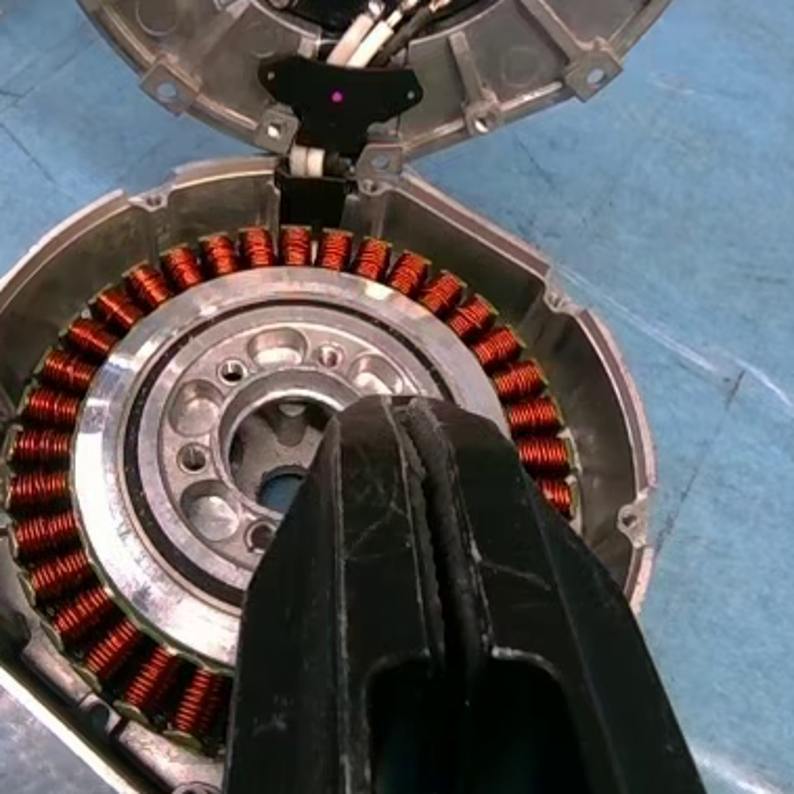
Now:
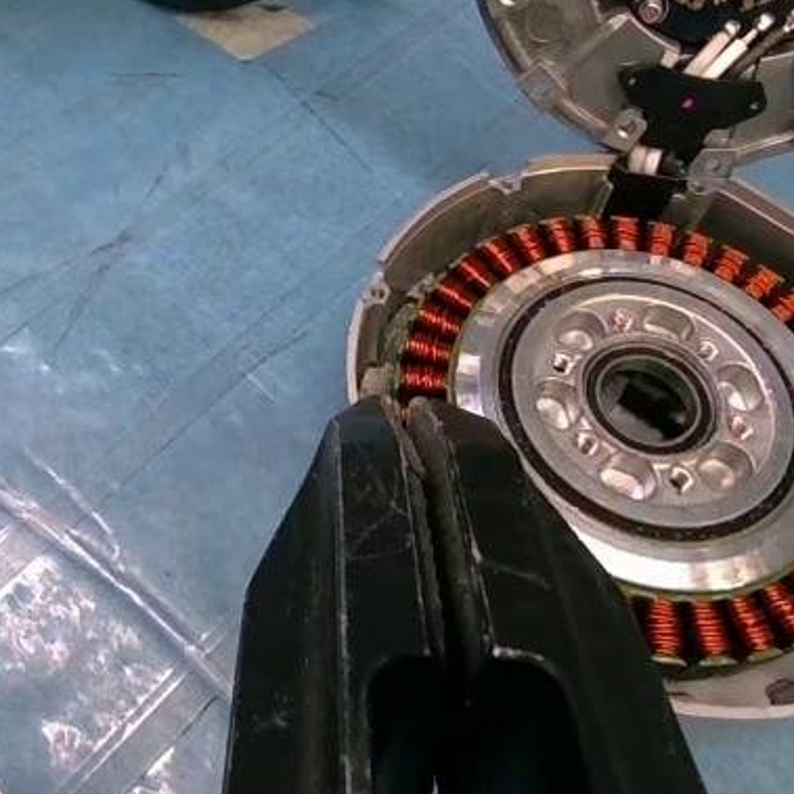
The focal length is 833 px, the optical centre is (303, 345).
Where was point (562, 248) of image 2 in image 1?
[220, 269]
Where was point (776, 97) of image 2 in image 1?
[434, 83]
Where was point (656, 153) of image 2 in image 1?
[318, 153]
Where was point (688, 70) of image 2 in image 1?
[331, 59]
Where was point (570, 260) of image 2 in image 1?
[226, 284]
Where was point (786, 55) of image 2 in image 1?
[436, 36]
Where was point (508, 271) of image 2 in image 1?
[155, 302]
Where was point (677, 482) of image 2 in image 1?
hidden
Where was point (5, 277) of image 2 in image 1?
out of view
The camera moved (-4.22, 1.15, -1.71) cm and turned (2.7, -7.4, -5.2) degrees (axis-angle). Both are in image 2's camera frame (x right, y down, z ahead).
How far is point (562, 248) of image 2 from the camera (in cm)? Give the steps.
Match in image 1: (220, 269)
Lens distortion: small
Without the rotation = (220, 269) rotated by (-2.7, 7.4, 5.2) degrees = (333, 306)
Parallax in x = 333 - 562 = -229 px
Pixels from centre = 333 - 303 = 30 px
Depth = (focal length · move right - pixels from centre · move ahead) / parallax = (833 · (-4.22) - 30 · (-1.71)) / (-229) = (-3515.26 - (-51.3)) / (-229) = -3463.96 / (-229) = 15.1 cm
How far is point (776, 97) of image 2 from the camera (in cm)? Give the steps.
Match in image 1: (434, 83)
Lens distortion: small
Without the rotation = (434, 83) rotated by (-2.7, 7.4, 5.2) degrees = (567, 136)
Parallax in x = 567 - 776 = -209 px
Pixels from centre = 567 - 303 = 264 px
Depth = (focal length · move right - pixels from centre · move ahead) / parallax = (833 · (-4.22) - 264 · (-1.71)) / (-209) = (-3515.26 - (-451.44)) / (-209) = -3063.82 / (-209) = 14.7 cm
